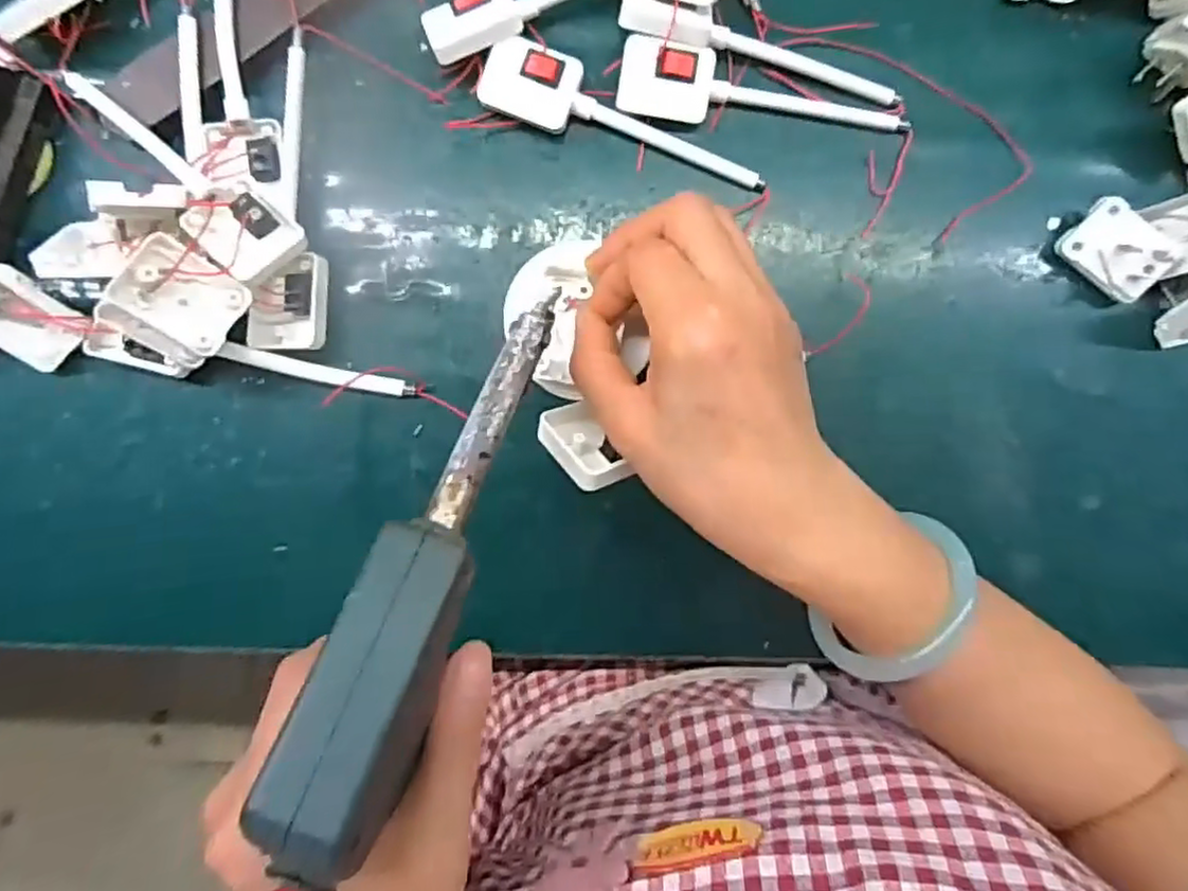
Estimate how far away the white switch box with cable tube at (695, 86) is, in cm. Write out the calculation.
Edge pixels: (620, 69), (910, 128)
Actual size ≈ 15.5 cm
Apparent size = √((910 − 620)² + (128 − 69)²) = 296 px
Focal length ≈ 720 px
Distance = focal length × actual size / apparent size = 720 × 15.5 / 296 = 37.7 cm
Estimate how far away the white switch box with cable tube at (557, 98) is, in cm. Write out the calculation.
Edge pixels: (482, 70), (763, 181)
Actual size ≈ 15.7 cm
Apparent size = √((763 − 482)² + (181 − 70)²) = 302 px
Distance = focal length × actual size / apparent size = 720 × 15.7 / 302 = 37.4 cm
